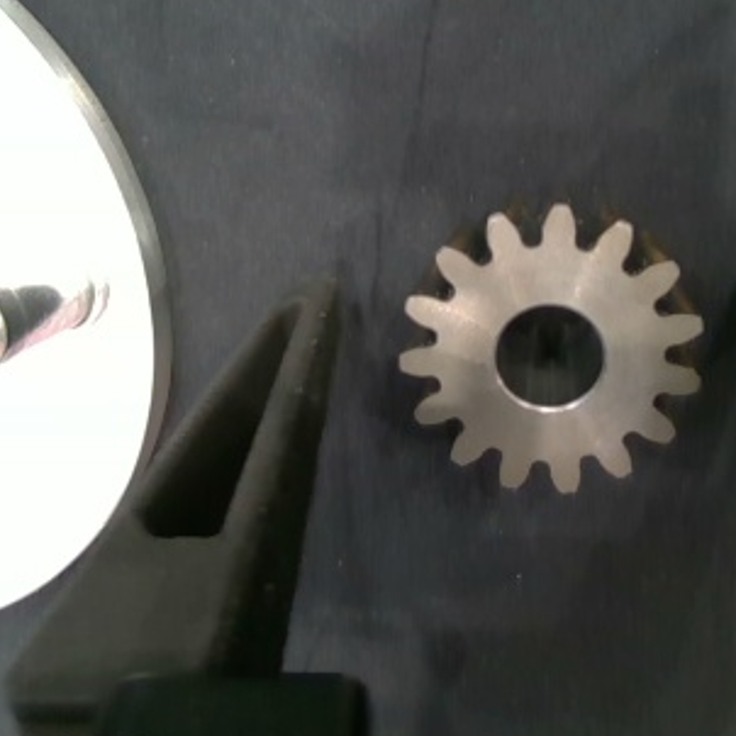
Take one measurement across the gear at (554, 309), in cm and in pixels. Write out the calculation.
Real size ≈ 3.7 cm
Edges: (541, 462), (564, 205)
Size in the image = √((564 - 541)² + (462 - 205)²) = 258 px
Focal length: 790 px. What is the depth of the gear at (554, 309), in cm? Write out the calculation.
Depth = focal length · real size / size in the image = 790 · 3.7 / 258 = 11.3 cm
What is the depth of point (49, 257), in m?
0.130
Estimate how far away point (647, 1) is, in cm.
11.6
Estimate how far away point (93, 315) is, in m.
0.132
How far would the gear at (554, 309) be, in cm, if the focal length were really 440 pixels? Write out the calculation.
Depth = focal length · real size / size in the image = 440 · 3.7 / 258 = 6.3 cm
